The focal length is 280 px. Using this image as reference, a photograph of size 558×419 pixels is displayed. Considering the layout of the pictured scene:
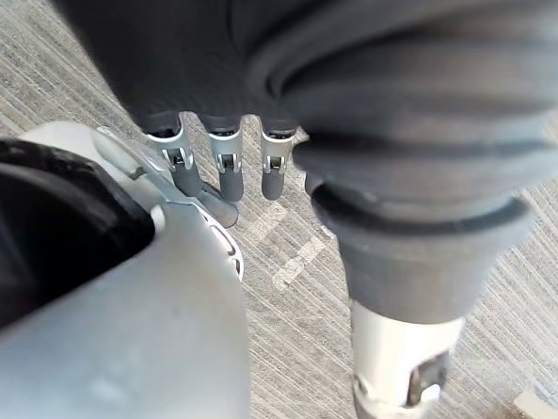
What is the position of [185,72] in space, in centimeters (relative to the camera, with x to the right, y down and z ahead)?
(-2.6, -3.8, 8.4)

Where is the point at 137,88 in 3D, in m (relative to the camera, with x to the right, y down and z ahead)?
(-0.042, -0.036, 0.090)

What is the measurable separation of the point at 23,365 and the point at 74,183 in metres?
0.045

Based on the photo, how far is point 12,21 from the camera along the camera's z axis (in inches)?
21.92

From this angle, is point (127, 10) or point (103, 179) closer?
point (127, 10)

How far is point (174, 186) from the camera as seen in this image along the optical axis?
17.8 centimetres

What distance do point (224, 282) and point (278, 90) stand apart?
0.069 m

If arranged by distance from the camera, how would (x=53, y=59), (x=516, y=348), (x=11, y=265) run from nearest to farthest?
(x=11, y=265) < (x=53, y=59) < (x=516, y=348)

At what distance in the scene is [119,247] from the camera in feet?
0.273

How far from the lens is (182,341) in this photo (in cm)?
7.2

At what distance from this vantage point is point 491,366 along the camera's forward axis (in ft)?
2.304

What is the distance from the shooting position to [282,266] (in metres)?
0.617

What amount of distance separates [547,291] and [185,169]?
0.946 m

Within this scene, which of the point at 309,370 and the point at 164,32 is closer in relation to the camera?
the point at 164,32

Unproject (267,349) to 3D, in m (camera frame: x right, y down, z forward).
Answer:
(-0.025, 0.319, 0.638)

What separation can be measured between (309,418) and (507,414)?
1.861ft

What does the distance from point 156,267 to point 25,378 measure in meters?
0.035

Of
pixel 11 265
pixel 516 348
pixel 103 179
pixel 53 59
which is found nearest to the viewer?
pixel 11 265

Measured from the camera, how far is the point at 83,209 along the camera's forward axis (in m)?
0.078

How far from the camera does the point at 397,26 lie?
0.174 ft

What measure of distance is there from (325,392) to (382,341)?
0.728 m

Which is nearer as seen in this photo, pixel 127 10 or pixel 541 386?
pixel 127 10

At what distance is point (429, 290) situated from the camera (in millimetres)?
61
